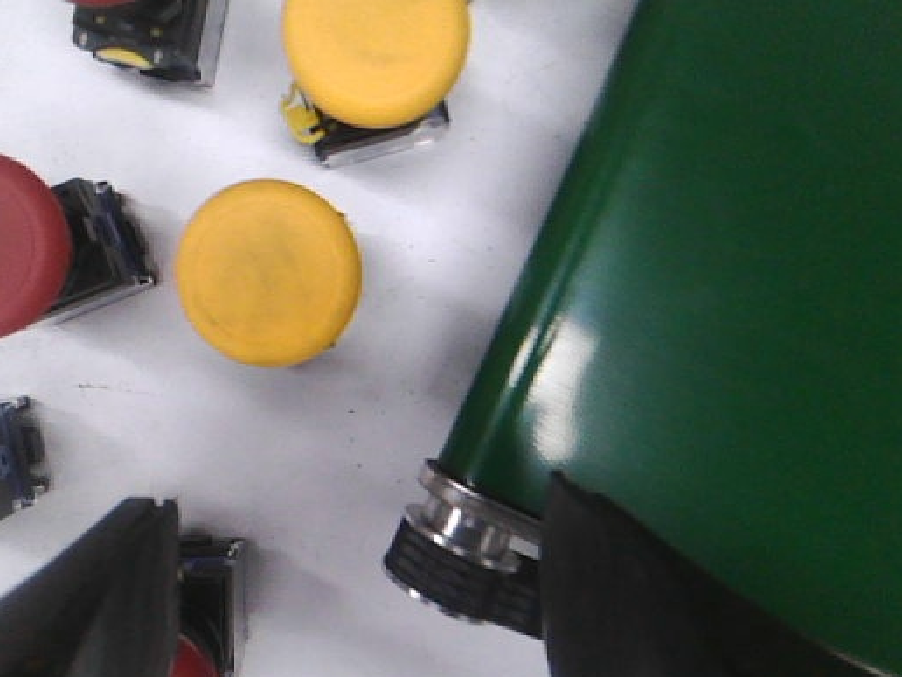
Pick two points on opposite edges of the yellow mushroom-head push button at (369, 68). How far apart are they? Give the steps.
Actual span ≈ 3.5 cm
Edges: (291, 68), (462, 68)
Span in pixels = 462 - 291 = 171 px
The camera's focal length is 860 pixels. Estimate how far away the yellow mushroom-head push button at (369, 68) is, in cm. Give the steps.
Depth = focal length · actual span / span in pixels = 860 · 3.5 / 171 = 17.6 cm
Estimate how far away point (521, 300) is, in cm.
18.4
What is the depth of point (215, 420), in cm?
25.0
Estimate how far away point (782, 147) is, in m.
0.177
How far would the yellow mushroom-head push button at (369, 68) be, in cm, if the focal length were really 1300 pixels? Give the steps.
Depth = focal length · actual span / span in pixels = 1300 · 3.5 / 171 = 26.6 cm
